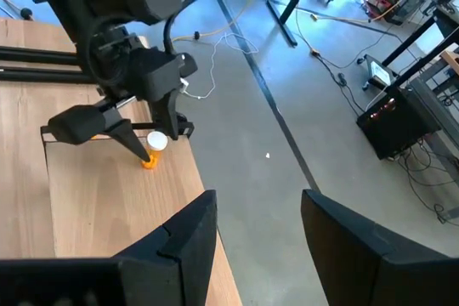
the small orange bottle at (157, 139) distance to camera: 14.1 inches.
required lateral move for the small orange bottle at (157, 139): Left.
